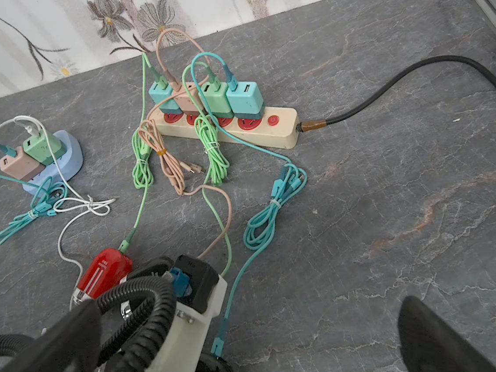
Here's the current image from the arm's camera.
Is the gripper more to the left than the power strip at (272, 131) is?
Yes
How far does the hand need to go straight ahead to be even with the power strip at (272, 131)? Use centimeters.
Around 31.0 cm
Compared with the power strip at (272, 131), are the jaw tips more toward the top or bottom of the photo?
Bottom
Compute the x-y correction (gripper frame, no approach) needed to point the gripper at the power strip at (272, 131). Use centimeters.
Right by 3.4 cm, down by 7.1 cm
